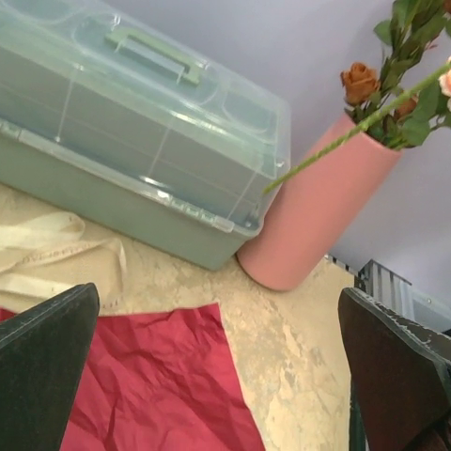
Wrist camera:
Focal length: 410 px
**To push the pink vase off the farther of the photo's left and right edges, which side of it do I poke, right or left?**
Right

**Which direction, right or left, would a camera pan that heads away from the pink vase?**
Left

